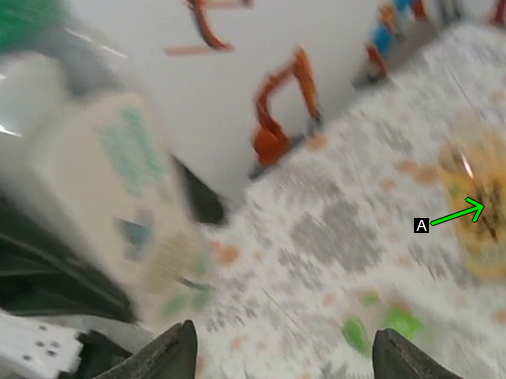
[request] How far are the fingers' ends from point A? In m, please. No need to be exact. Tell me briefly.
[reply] 0.38 meters from the fingertips.
